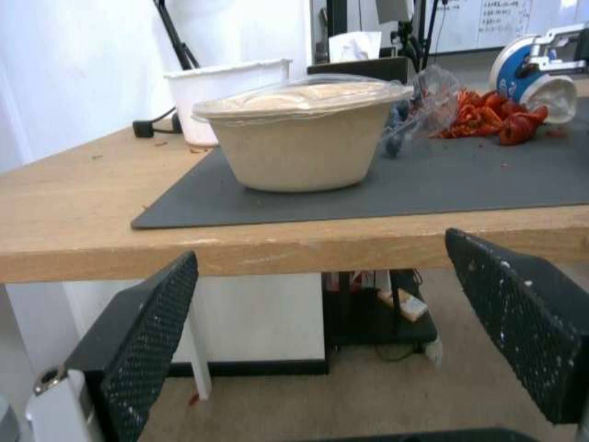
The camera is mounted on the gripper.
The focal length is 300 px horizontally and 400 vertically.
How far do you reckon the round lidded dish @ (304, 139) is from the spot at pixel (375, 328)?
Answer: Around 41.0 in.
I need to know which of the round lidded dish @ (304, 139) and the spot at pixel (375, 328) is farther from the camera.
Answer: The spot at pixel (375, 328).
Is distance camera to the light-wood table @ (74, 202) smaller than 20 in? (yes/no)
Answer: Yes.
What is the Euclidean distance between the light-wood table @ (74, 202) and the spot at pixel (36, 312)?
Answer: Around 33.2 in.
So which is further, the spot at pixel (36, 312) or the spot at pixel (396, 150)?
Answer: The spot at pixel (36, 312).
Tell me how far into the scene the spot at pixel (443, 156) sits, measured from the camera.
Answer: Around 13.5 in.
